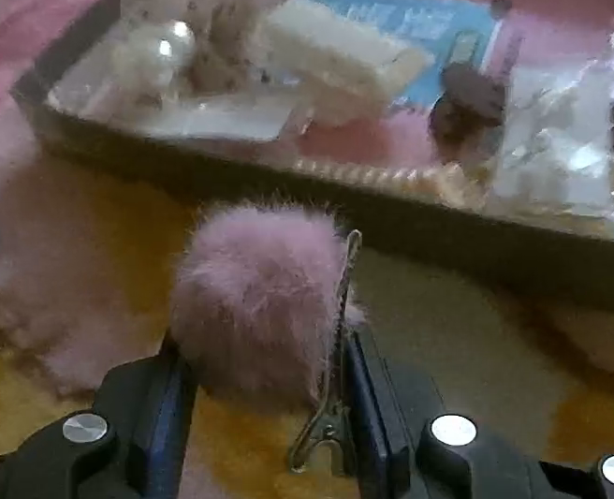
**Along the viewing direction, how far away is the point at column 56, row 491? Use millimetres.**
64 millimetres, roughly.

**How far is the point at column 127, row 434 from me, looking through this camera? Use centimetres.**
The point at column 127, row 434 sits about 8.0 centimetres away.

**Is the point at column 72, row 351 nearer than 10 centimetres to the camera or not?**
no

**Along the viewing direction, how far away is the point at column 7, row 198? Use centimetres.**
Its depth is about 25.8 centimetres.

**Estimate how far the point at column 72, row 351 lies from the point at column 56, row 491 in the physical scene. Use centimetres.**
Looks like 14.7 centimetres.

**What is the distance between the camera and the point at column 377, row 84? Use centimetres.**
I'd estimate 20.9 centimetres.

